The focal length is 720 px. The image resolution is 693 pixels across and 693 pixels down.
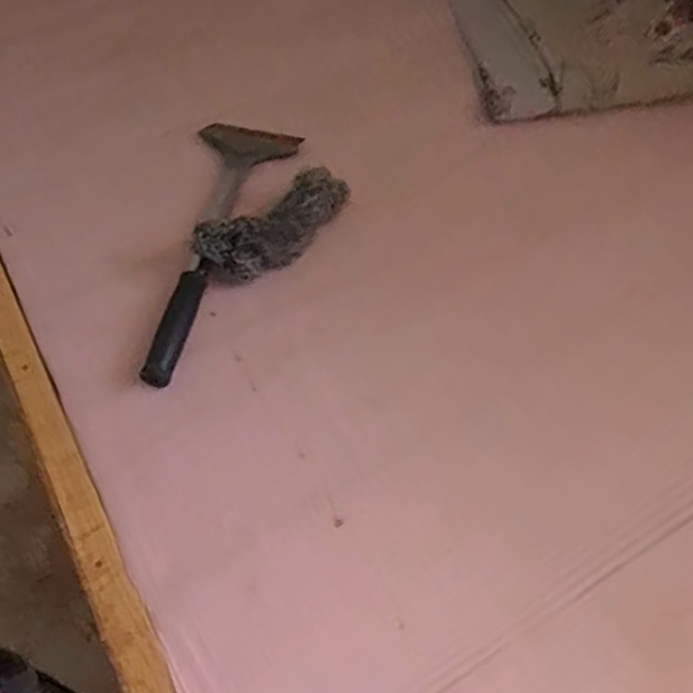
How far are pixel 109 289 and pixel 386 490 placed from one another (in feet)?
0.982

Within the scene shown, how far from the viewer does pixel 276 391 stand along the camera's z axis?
1.804 ft

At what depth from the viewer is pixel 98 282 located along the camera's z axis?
2.040 ft

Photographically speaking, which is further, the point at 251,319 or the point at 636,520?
the point at 251,319

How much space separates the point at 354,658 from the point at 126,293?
34.8cm

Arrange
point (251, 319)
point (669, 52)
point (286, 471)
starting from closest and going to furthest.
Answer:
point (286, 471) < point (251, 319) < point (669, 52)

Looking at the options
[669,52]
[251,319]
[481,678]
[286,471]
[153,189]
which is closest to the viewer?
[481,678]

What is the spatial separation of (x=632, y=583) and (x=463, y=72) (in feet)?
1.724

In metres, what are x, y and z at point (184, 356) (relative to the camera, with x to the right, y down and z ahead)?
(-0.129, 0.008, 0.564)

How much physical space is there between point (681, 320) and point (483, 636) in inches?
13.06

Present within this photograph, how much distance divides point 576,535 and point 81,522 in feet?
1.120

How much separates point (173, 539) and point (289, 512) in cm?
8.1

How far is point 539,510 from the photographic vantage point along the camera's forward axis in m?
0.523

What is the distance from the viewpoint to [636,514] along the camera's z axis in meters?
0.519

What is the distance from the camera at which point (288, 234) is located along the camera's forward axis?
61.7 centimetres

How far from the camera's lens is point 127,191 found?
79.9cm

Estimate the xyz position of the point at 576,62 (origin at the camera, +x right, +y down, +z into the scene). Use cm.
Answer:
(23.2, -28.8, 72.6)

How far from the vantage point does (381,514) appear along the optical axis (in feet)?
1.664

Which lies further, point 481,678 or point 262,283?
point 262,283

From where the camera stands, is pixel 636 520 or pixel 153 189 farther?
pixel 153 189

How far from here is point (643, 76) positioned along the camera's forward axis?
716 millimetres

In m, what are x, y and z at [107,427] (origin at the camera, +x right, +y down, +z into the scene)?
(-0.180, 0.061, 0.533)

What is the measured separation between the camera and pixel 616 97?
0.714 metres
